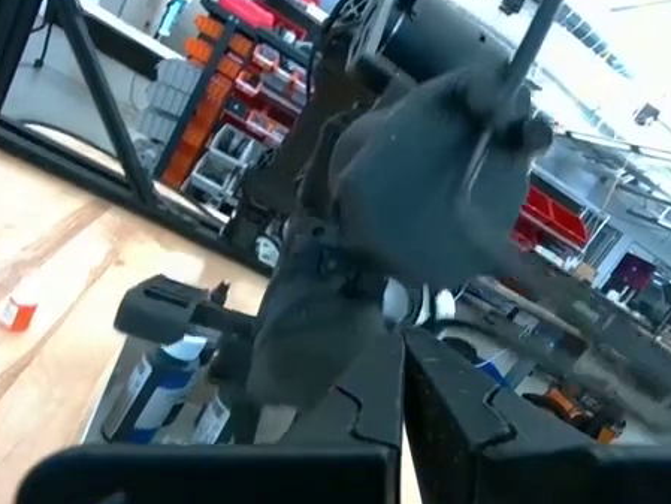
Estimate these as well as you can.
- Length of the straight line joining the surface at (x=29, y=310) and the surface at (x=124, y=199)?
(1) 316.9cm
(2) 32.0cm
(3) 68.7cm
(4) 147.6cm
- 2
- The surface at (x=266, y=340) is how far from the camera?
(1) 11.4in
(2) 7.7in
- 2
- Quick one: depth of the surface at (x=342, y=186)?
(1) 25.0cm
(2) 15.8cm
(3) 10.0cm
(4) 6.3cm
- 2
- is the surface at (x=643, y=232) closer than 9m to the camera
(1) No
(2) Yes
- 2
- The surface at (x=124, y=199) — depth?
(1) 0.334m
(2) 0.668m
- 2
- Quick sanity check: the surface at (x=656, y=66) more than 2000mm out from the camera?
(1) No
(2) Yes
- 2
